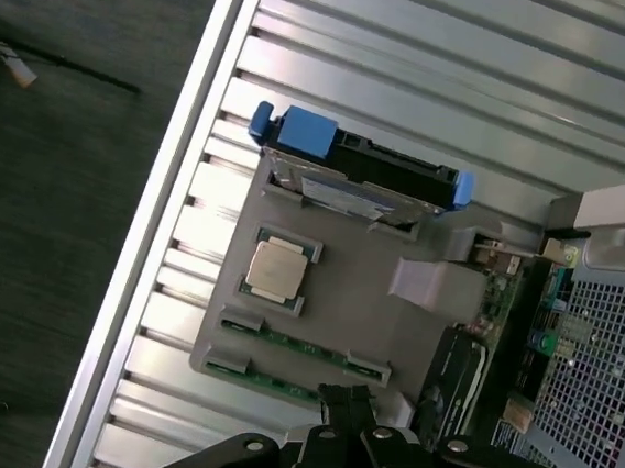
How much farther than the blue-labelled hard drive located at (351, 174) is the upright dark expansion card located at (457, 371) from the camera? 7.7 cm
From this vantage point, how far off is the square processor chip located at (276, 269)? 35.3 cm
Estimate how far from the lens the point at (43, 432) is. 119.6 cm
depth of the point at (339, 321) 36.5 cm
